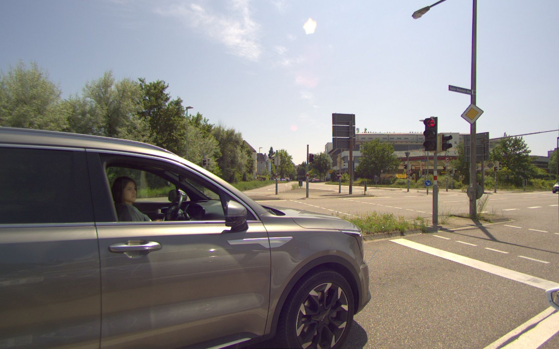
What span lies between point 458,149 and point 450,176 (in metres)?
4.83

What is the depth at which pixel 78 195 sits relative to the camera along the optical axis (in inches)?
65.0

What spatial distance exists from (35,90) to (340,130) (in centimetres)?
2135

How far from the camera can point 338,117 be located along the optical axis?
81.6ft

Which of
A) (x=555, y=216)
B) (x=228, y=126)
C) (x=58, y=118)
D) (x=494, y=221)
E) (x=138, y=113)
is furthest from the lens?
(x=228, y=126)

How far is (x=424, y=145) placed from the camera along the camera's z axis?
993cm

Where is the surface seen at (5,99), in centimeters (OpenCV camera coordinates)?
(-1550, -419, 1613)

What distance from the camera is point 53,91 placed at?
59.4 ft

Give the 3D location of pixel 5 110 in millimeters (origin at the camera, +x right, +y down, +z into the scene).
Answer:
(-16385, -3751, 17020)

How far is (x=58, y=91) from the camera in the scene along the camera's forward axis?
1971 cm

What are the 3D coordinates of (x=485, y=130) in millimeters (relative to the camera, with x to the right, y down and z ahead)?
(23000, -5066, 32391)

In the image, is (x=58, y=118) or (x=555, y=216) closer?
(x=555, y=216)

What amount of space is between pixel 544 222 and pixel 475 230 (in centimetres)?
393

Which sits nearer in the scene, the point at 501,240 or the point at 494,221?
the point at 501,240

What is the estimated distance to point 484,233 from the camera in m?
7.86

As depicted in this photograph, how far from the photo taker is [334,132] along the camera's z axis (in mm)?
24844

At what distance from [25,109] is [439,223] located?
71.0 ft

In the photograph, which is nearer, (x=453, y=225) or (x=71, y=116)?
(x=453, y=225)

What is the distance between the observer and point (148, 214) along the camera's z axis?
10.4ft

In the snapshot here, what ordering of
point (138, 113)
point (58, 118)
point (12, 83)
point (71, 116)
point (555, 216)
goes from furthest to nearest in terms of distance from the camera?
point (138, 113)
point (71, 116)
point (58, 118)
point (12, 83)
point (555, 216)

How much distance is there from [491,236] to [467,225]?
165cm

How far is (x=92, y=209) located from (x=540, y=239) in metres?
9.49

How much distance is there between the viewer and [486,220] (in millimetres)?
10026
